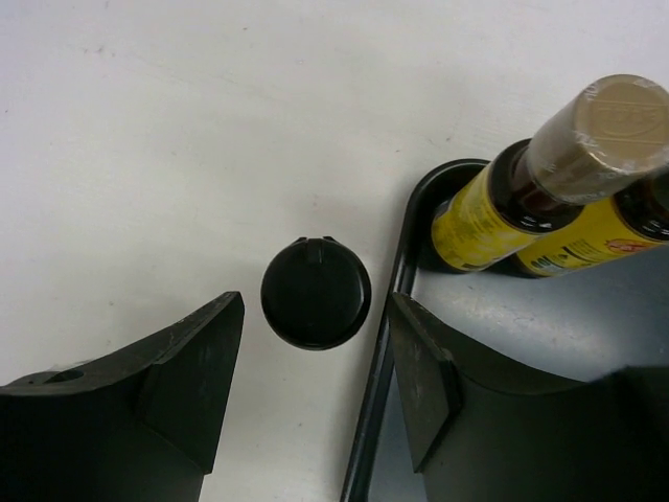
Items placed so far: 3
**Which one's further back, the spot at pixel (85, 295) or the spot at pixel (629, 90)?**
The spot at pixel (85, 295)

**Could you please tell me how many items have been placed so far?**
So far, 3 items have been placed.

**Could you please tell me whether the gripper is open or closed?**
The gripper is open, with a clear gap between its fingers.

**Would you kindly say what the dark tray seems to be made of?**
The tray seems to be made of plastic.

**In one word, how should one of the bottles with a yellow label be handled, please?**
Carefully

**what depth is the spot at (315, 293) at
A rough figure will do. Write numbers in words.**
Fifteen centimetres

